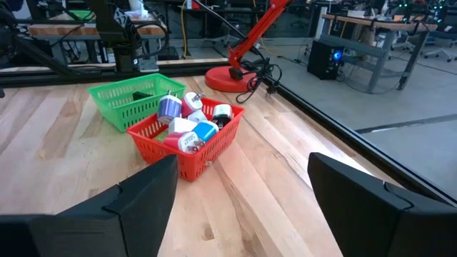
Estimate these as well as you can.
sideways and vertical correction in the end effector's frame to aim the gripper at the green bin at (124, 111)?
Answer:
left by 18.2 cm and down by 5.3 cm
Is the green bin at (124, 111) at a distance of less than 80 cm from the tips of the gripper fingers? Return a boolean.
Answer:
true
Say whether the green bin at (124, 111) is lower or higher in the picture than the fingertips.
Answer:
higher
